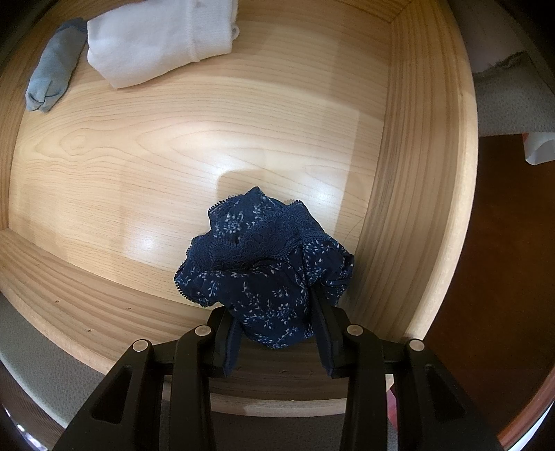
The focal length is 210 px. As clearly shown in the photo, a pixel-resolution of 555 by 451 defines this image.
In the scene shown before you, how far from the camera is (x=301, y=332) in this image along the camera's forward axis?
96 millimetres

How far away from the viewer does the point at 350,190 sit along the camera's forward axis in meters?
0.121

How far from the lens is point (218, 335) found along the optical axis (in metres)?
0.074

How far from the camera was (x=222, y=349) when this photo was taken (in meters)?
0.068

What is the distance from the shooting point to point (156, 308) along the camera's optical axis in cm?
12.3

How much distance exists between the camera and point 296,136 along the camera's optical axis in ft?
0.362

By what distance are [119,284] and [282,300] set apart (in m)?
0.121

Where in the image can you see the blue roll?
(52, 83)

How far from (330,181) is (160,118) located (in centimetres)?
10.9

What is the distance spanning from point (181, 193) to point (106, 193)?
57 mm

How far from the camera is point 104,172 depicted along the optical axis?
3.97 inches

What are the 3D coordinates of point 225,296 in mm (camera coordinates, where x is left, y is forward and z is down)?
(20, 80, 24)

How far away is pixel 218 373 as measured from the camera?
0.203ft

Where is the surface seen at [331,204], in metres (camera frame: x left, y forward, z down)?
(-0.032, 0.122, -0.019)

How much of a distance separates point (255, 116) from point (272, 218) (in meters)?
0.060
